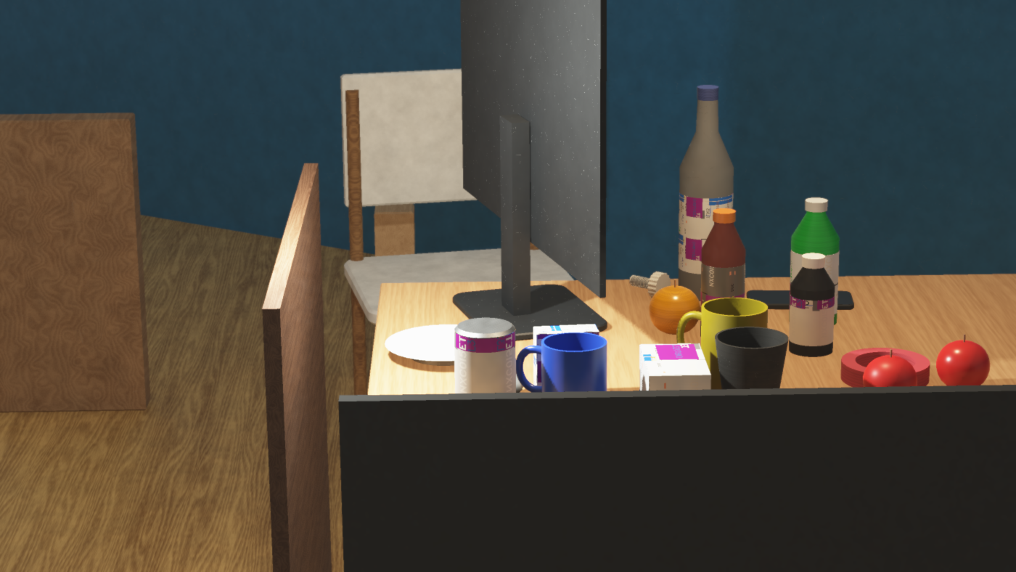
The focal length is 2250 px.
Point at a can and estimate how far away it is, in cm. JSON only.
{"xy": [485, 356], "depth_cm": 268.2}
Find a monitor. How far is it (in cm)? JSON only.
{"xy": [537, 151], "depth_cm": 300.8}
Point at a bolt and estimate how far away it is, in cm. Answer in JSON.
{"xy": [652, 282], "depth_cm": 318.4}
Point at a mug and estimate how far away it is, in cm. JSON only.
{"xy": [568, 363], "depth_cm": 268.6}
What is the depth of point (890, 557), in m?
2.408
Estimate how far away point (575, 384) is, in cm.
269.2
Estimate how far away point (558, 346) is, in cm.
275.4
